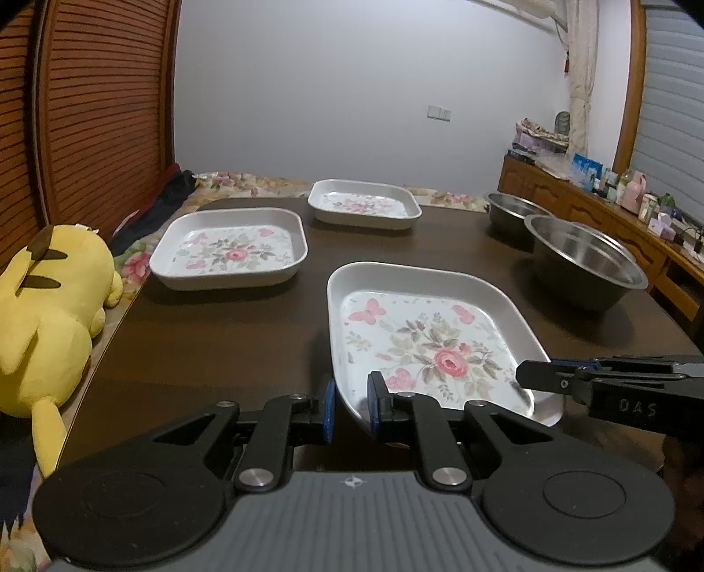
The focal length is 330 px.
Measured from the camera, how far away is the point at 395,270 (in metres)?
0.239

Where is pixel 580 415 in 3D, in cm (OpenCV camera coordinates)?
(16.6, 8.1, 18.9)

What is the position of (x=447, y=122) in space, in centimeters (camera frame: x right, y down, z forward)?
(66.3, -130.9, 202.0)

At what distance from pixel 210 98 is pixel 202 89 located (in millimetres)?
95

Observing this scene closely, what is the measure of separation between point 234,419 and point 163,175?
1.358m

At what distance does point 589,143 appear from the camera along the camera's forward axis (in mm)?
1666

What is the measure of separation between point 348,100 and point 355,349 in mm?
2184

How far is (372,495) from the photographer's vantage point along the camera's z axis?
0.182 feet

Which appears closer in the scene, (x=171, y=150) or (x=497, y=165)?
(x=171, y=150)

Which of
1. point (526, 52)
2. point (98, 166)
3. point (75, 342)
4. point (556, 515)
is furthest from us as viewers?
point (526, 52)

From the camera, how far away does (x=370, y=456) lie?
6.27 inches

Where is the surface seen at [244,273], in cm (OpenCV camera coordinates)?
(-9.0, -2.5, 25.5)

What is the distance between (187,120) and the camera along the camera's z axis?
1785mm

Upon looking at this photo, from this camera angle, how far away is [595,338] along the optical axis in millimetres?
270

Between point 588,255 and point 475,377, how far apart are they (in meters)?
0.323

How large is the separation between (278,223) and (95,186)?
2.439 ft

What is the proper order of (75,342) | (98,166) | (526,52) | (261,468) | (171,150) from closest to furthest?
1. (261,468)
2. (75,342)
3. (98,166)
4. (171,150)
5. (526,52)

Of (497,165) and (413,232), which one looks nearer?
(413,232)

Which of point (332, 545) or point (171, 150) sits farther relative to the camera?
point (171, 150)

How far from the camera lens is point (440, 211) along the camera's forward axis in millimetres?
508

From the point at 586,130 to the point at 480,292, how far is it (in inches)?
94.32

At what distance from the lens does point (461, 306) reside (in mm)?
251

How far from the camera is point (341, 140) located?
204.5cm
